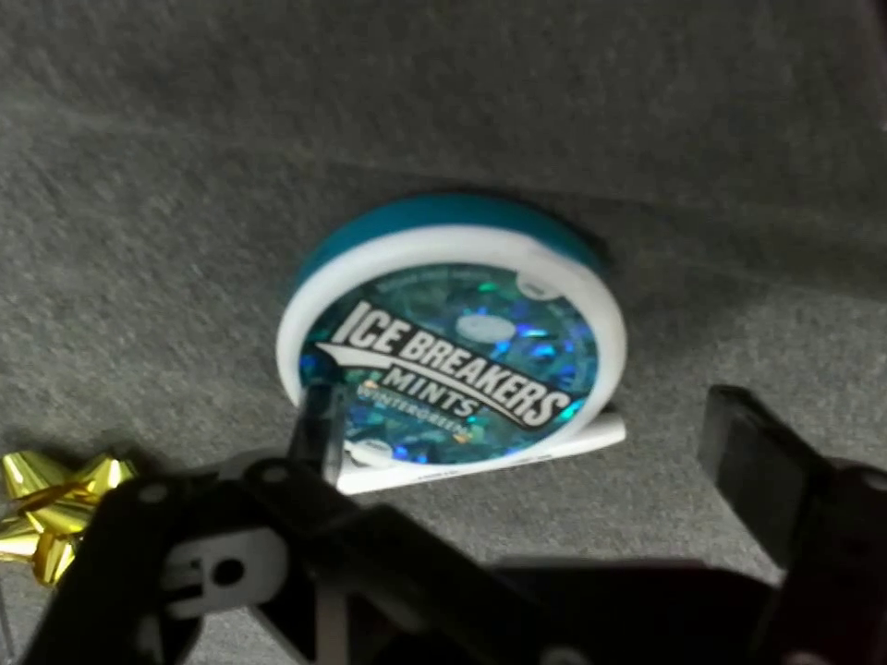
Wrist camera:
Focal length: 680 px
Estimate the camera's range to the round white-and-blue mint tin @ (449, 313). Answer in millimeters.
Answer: 145 millimeters
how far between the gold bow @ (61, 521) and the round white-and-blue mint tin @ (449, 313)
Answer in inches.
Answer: 5.2 inches
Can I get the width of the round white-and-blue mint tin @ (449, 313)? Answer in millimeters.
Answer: 76 millimeters
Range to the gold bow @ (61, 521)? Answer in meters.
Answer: 0.194 meters
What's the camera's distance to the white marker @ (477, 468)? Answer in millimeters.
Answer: 195 millimeters
